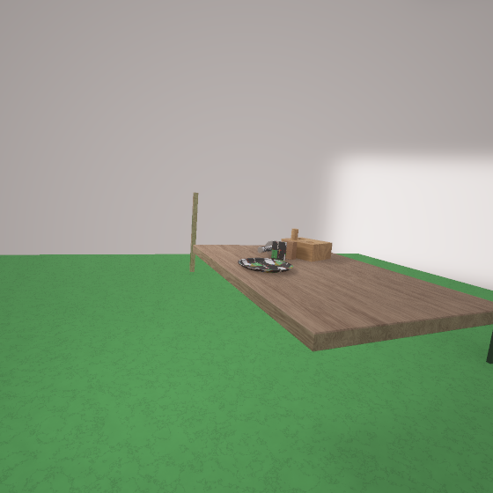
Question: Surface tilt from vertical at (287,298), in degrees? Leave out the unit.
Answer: 90

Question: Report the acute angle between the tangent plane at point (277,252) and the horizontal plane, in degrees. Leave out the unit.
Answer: 90

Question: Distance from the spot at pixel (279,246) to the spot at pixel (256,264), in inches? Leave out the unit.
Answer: 5

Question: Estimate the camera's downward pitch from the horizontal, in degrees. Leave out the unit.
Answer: 9

